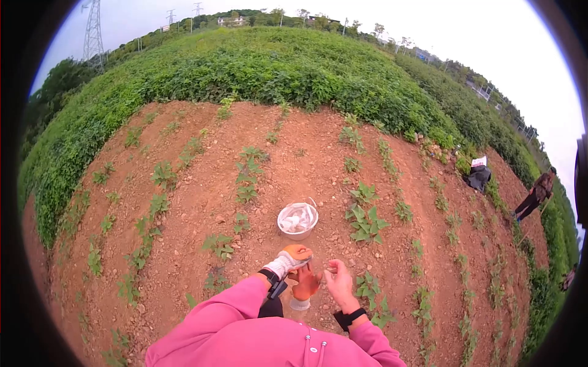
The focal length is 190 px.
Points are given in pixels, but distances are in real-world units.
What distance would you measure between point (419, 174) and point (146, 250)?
3054 millimetres

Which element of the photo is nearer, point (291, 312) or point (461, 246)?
point (291, 312)

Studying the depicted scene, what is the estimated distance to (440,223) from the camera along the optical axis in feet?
5.776

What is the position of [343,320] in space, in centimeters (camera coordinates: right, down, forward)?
(10.6, 36.9, 39.1)

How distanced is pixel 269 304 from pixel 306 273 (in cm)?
28.5

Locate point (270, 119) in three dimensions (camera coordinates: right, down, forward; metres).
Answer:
(-0.433, -0.812, 2.352)

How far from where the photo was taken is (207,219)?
1.394 meters

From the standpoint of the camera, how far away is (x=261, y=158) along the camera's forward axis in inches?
70.95

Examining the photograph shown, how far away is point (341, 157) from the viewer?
6.726ft

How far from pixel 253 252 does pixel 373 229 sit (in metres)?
0.906

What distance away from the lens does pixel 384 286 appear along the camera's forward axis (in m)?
1.218

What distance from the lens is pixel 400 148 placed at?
274.9cm

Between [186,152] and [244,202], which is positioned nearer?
[244,202]

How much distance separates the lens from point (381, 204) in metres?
1.806

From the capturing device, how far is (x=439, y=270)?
1.338 metres

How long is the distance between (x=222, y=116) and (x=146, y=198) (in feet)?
4.520

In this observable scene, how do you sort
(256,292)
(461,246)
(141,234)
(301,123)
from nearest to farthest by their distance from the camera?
(256,292) → (141,234) → (461,246) → (301,123)

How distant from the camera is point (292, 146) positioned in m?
2.077

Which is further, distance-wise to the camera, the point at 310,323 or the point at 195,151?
the point at 195,151

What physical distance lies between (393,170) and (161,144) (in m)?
2.776

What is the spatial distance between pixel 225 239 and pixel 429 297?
1.676 meters

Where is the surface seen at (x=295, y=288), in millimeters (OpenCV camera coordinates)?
(-26, 349, 543)

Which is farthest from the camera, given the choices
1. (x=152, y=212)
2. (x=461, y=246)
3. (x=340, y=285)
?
(x=461, y=246)
